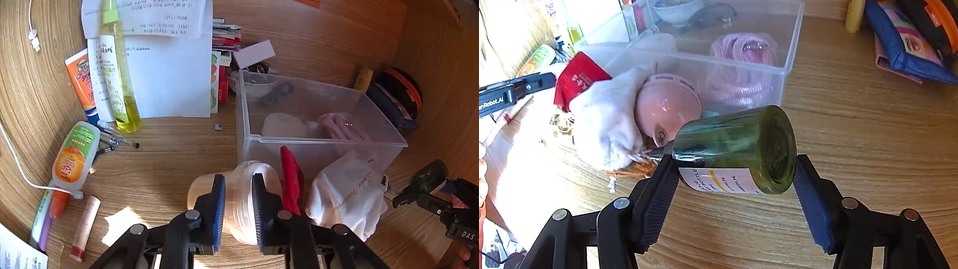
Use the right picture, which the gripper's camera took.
To grasp the dark green bottle seen at [737, 149], the gripper must open about four centimetres.
The estimated length of the dark green bottle seen at [737, 149] is six centimetres.
Of the blue pouch seen at [904, 44] and the dark green bottle seen at [737, 149], the more remote from the camera is the blue pouch.
Between the blue pouch seen at [904, 44] and the dark green bottle seen at [737, 149], the distance is twenty-five centimetres.
